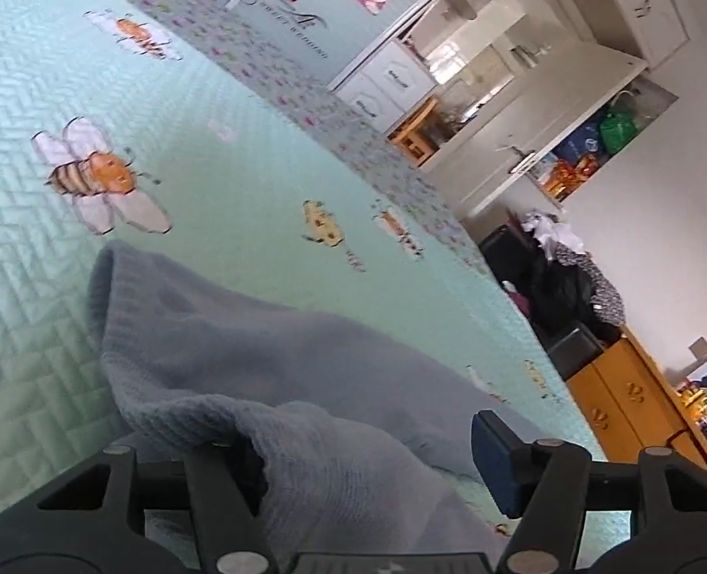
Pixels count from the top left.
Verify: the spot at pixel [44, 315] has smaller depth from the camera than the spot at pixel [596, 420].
yes
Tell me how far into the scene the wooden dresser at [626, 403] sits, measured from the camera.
Close to 4.8ft.
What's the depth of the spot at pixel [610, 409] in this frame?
4.9ft from the camera.
